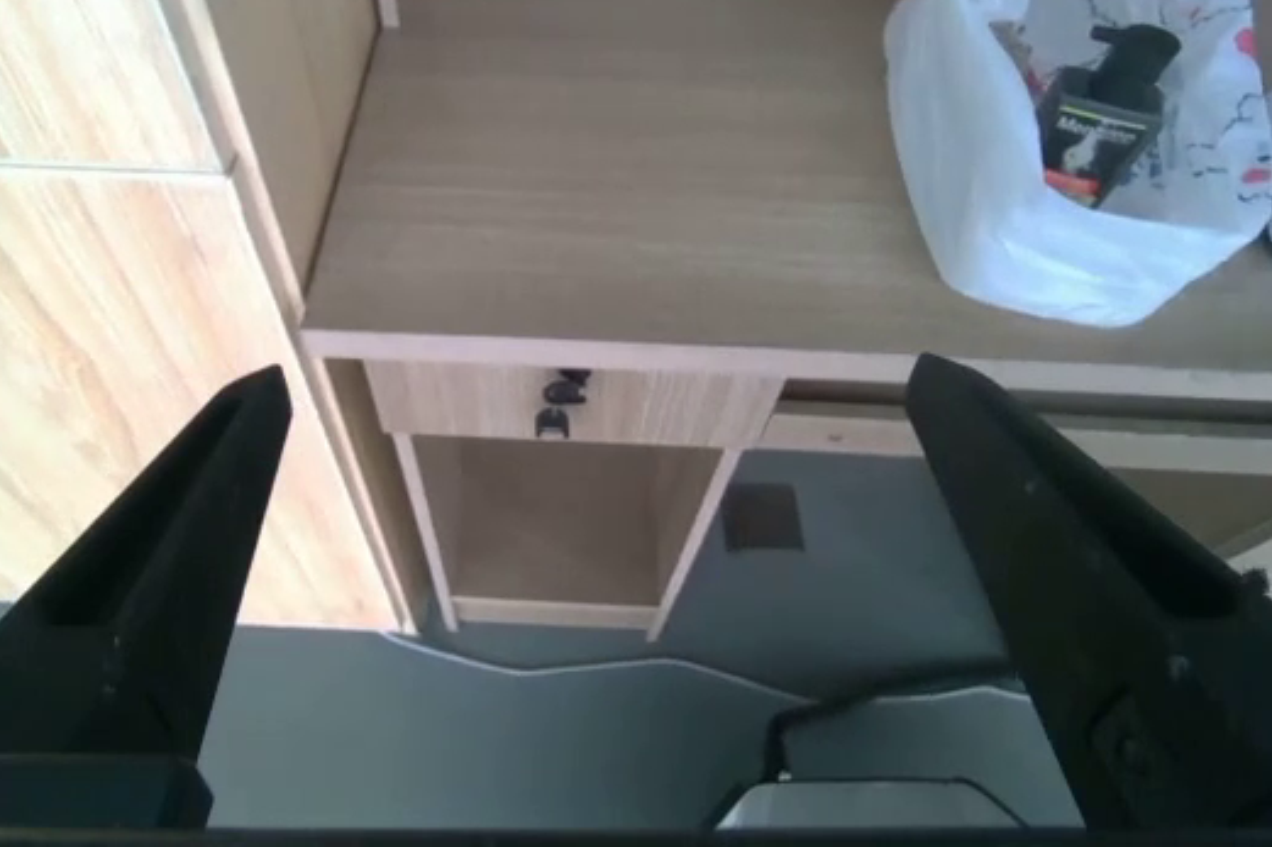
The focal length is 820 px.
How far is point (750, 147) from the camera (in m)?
0.608
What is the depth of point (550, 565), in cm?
106.6
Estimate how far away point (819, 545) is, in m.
1.214
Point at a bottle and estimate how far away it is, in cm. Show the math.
Location: (1102, 103)
Opposite edges: (1055, 76), (1156, 136)
Apparent size = √((1156 - 1055)² + (136 - 76)²) = 117 px
Actual size ≈ 6.8 cm
Distance = focal length × actual size / apparent size = 820 × 6.8 / 117 = 47.7 cm
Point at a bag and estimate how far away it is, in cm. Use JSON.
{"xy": [1043, 257], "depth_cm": 45.8}
